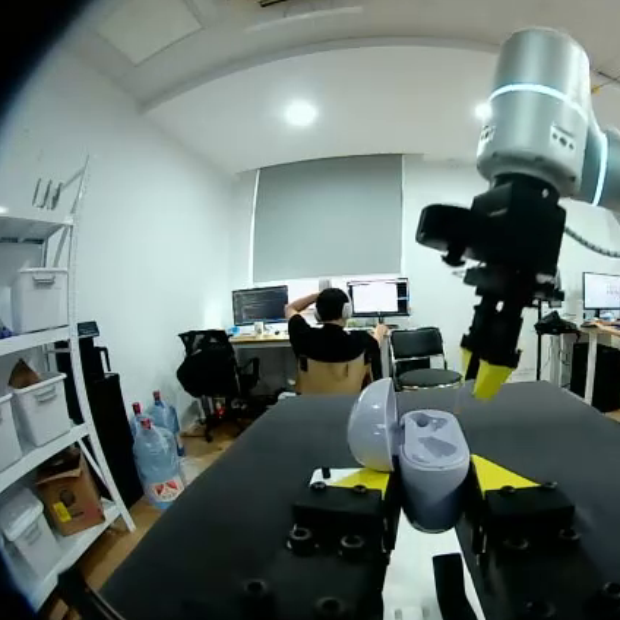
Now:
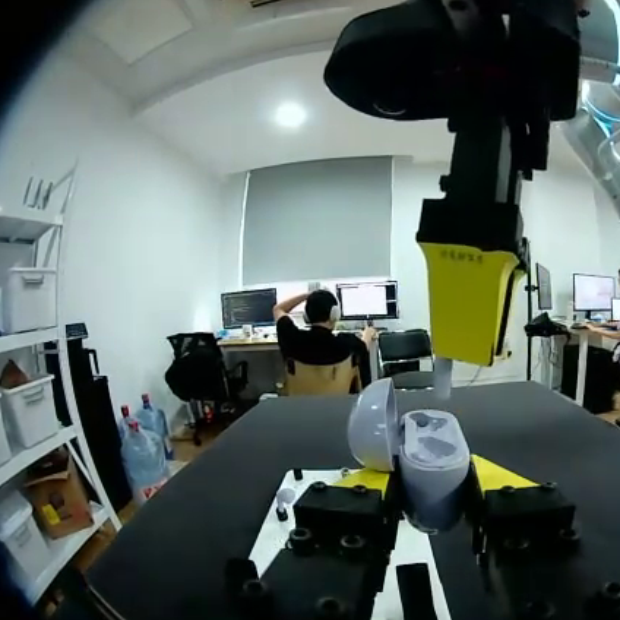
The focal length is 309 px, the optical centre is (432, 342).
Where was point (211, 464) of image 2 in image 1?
[231, 464]
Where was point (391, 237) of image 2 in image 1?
[401, 235]
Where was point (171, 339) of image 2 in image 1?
[183, 337]
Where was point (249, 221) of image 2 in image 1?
[259, 218]
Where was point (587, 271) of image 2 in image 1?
[596, 269]
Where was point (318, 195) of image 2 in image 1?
[328, 192]
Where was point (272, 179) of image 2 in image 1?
[283, 176]
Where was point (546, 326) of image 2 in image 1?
[556, 325]
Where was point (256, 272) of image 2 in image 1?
[267, 269]
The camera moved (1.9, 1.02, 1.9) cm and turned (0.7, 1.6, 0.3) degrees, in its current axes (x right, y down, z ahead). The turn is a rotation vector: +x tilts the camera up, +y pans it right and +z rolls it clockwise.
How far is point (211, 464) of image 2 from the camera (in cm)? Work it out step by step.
Same point in image 1: (231, 464)
Lens distortion: too large to triangulate
Estimated depth: about 33.5 cm
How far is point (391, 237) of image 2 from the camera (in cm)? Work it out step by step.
Same point in image 1: (401, 235)
Lens distortion: small
Without the rotation = (401, 235) rotated by (-0.7, -1.6, -0.3) degrees = (392, 239)
Shift in y = 239 - 237 = 2 px, too small to triangulate
Estimated depth: about 275.8 cm
